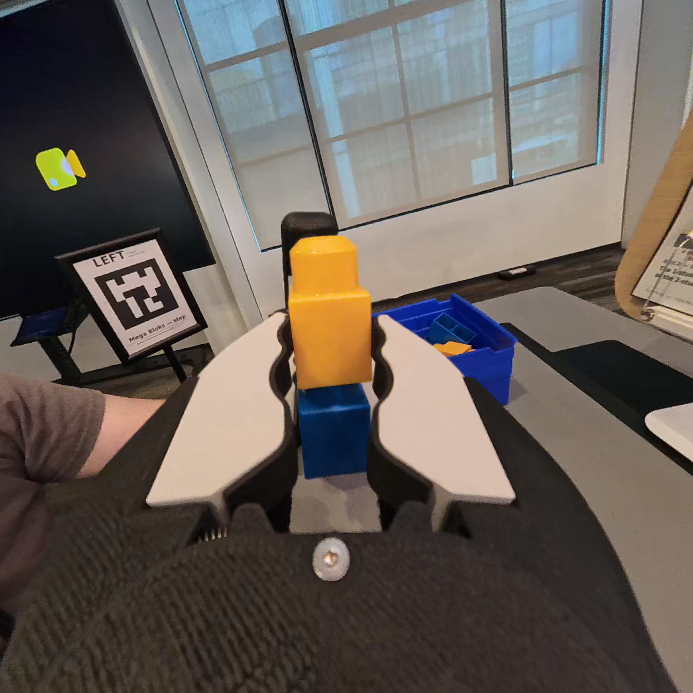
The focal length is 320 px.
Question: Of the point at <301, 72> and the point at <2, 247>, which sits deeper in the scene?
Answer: point at <301, 72>

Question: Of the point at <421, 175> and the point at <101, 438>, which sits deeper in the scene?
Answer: point at <421, 175>

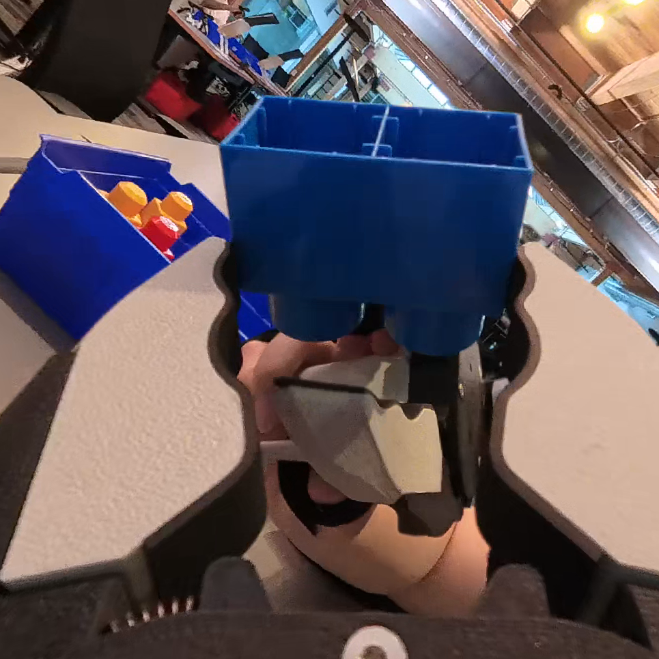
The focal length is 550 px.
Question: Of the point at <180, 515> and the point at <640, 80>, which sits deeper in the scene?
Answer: point at <640, 80>

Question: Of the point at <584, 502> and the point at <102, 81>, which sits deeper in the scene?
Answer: point at <102, 81>

